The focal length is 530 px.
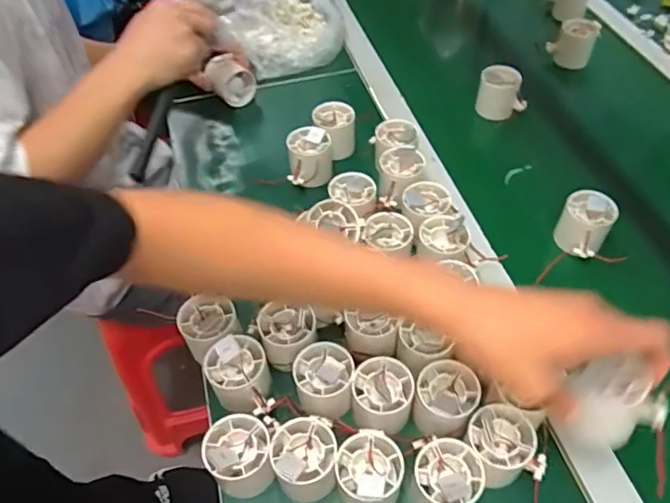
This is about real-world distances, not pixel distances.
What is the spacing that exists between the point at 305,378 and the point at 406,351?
0.094 m

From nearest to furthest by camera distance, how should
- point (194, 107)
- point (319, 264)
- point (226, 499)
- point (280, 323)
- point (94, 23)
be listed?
point (319, 264), point (226, 499), point (280, 323), point (194, 107), point (94, 23)

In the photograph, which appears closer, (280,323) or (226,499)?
(226,499)

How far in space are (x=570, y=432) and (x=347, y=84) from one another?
628mm

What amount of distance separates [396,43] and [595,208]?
772 millimetres

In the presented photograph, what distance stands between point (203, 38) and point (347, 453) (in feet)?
1.691

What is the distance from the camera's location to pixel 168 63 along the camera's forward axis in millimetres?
628

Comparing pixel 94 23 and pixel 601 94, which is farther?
pixel 94 23

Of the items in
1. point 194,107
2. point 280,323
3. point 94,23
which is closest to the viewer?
point 280,323

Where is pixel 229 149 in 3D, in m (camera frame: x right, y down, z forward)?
(-0.144, -0.137, 0.743)

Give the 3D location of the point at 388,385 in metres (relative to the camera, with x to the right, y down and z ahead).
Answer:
(0.048, 0.119, 0.456)

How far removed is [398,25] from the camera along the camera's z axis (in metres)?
1.189

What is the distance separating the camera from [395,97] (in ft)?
2.539

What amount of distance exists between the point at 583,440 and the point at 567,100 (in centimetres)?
65.0

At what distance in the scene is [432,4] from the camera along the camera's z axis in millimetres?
1539

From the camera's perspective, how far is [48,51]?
0.643 metres

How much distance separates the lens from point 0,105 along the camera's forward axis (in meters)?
0.520

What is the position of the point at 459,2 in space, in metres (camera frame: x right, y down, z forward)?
(0.346, -0.678, 1.504)

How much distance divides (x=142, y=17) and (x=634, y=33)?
0.756 meters

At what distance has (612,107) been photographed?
0.860m

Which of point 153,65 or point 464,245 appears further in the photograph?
point 153,65

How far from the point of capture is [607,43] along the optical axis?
2.712ft

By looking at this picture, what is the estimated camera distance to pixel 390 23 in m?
1.184
